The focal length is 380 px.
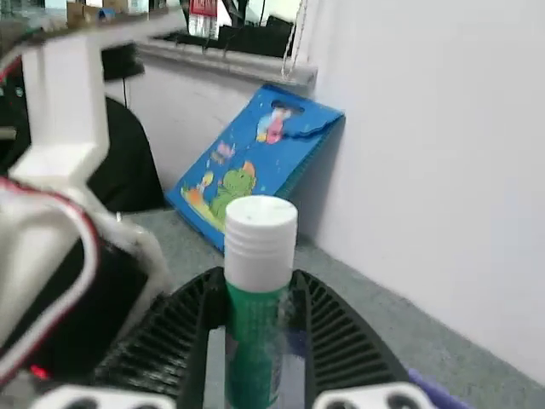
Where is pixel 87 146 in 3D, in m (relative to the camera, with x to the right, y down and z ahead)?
(-0.055, -0.017, 0.110)

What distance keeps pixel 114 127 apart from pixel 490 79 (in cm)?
66.9

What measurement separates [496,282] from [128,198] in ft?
2.060

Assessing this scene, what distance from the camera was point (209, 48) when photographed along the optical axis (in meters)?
0.816

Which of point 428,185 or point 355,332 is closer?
point 355,332

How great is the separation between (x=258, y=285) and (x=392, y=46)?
0.473 m

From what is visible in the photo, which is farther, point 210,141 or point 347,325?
point 210,141

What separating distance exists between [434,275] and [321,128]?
9.90 inches

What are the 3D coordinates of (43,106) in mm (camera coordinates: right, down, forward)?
(-71, -29, 116)

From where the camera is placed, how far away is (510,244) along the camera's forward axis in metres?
0.409

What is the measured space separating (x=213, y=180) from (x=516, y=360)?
1.522 ft

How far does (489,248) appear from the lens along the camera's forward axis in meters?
0.425

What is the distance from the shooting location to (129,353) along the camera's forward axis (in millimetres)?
81

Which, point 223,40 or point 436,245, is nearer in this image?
point 436,245

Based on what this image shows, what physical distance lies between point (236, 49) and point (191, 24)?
0.208 m

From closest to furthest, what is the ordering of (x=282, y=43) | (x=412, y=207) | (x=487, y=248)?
(x=487, y=248) < (x=412, y=207) < (x=282, y=43)

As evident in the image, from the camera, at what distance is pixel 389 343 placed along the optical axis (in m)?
0.420

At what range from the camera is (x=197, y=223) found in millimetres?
579

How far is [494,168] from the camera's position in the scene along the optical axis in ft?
1.363

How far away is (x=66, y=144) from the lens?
113 mm

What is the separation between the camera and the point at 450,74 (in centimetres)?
44.4

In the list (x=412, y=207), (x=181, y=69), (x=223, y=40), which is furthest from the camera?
(x=181, y=69)

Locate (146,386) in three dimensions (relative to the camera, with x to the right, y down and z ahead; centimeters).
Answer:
(-2.6, 3.5, 7.5)
